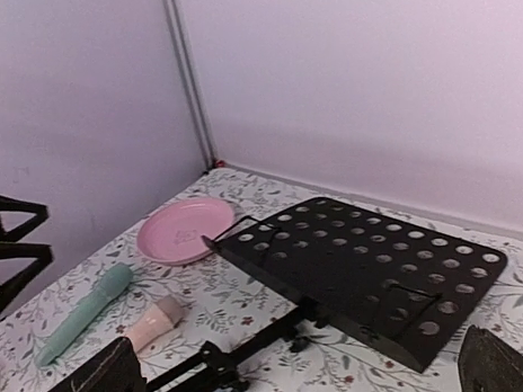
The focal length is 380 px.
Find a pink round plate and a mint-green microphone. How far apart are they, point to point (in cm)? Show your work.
Pink round plate: at (168, 239), depth ≈ 71.4 cm
Mint-green microphone: at (116, 279), depth ≈ 57.6 cm
Difference in the image plane ≈ 6.9 cm
Depth difference = 71.4 - 57.6 = 13.8 cm
Distance = sqrt(difference in the image plane^2 + depth difference^2) = sqrt(6.9^2 + 13.8^2) = 15.4 cm
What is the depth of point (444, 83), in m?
0.556
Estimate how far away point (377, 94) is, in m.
0.637
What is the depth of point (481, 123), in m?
0.546
